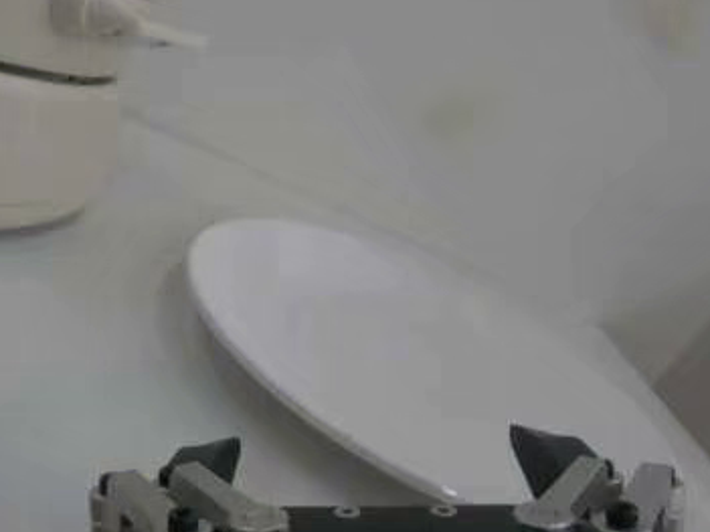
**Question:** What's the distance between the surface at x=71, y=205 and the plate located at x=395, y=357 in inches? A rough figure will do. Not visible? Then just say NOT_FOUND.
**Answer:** 8 inches

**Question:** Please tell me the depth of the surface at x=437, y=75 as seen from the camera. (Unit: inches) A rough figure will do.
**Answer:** 28 inches

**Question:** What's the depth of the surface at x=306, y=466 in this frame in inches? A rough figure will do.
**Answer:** 11 inches

